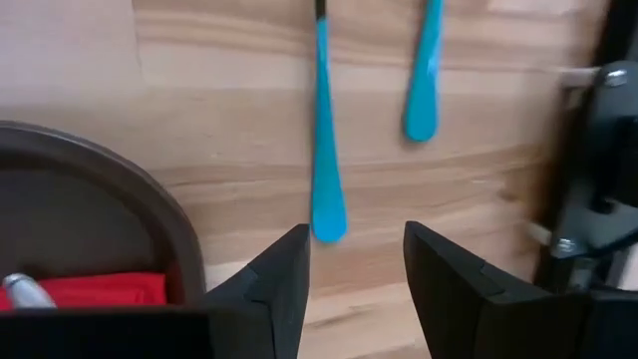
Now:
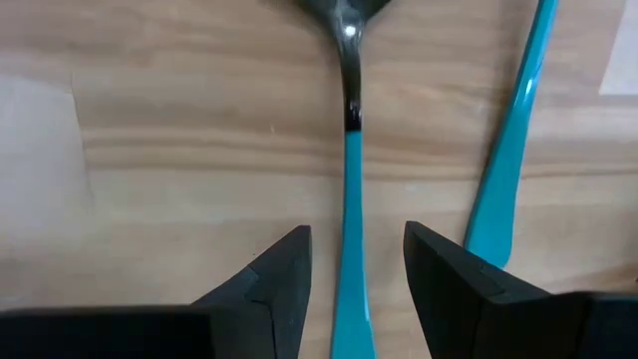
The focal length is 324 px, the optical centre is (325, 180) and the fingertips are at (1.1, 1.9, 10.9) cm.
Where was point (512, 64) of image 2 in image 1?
out of view
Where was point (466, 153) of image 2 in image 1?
[398, 46]
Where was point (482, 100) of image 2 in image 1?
[408, 4]
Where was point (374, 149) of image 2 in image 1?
[335, 38]
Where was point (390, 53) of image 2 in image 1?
out of view
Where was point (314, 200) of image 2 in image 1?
[292, 76]
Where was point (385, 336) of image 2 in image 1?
[350, 192]
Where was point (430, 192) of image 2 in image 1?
[375, 76]
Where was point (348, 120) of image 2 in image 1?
[318, 7]
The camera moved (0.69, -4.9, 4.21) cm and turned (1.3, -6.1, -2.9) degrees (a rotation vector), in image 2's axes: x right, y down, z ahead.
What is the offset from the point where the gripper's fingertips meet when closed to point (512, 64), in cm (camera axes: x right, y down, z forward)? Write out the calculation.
In image 1: out of view, so can't triangulate
Depth by eye ≈ 10.2 cm
Right of the camera = (x - centre x) · depth / focal length = (512 - 325) · 10.2 / 324 = 5.9 cm
Down from the camera = (y - centre y) · depth / focal length = (64 - 180) · 10.2 / 324 = -3.7 cm
From the fingertips = (right, down, depth) - fingertips = (5.9, -3.7, 10.2) - (1.1, 1.9, 10.9) = (4.8, -5.6, -0.7) cm
Between the fingers? no
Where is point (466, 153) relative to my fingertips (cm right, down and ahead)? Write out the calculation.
In image 1: (398, 46)
Lens distortion: small
Corrected for the turn = (398, 46) rotated by (-1.3, 6.1, 2.9) degrees = (441, 55)
Shift in y = 55 - 153 = -98 px
Pixels from centre = 55 - 180 = -125 px
Depth = (focal length · move down - pixels from centre · move ahead) / shift = (324 · (-4.9) - (-125) · 4.21) / (-98) = (-1587.6 - (-526.25)) / (-98) = -1061.35 / (-98) = 10.8 cm
Right of the camera = (x - centre x) · depth / focal length = (466 - 325) · 10.8 / 324 = 4.7 cm
Down from the camera = (y - centre y) · depth / focal length = (153 - 180) · 10.8 / 324 = -0.9 cm
From the fingertips = (right, down, depth) - fingertips = (4.7, -0.9, 10.8) - (1.1, 1.9, 10.9) = (3.6, -2.8, -0.1) cm
Between the fingers? no
